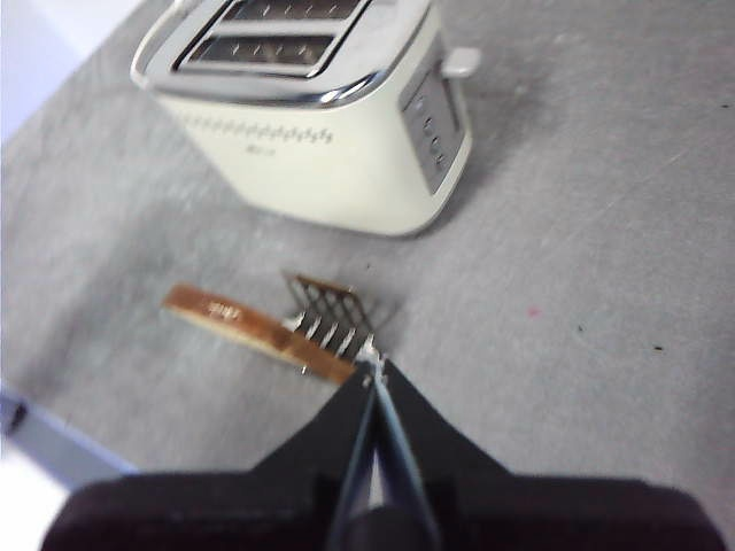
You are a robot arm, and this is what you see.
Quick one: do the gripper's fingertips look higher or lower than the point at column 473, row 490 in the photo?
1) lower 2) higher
2) higher
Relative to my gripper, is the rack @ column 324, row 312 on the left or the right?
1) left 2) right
1) left
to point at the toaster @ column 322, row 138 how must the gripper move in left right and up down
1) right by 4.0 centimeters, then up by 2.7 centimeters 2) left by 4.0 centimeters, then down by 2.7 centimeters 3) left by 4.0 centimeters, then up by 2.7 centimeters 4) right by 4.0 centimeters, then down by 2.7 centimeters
3) left by 4.0 centimeters, then up by 2.7 centimeters
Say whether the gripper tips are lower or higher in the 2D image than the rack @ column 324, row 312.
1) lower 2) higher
1) lower
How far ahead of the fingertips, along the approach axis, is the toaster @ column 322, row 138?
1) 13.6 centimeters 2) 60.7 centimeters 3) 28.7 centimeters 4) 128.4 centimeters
3) 28.7 centimeters
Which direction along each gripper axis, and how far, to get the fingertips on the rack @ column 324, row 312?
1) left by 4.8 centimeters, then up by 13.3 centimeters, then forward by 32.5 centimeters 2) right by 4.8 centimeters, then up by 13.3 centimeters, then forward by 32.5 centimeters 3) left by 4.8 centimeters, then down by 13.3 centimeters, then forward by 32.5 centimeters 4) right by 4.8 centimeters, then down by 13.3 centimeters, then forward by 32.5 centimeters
3) left by 4.8 centimeters, then down by 13.3 centimeters, then forward by 32.5 centimeters
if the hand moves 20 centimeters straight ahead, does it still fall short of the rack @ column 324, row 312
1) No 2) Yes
2) Yes
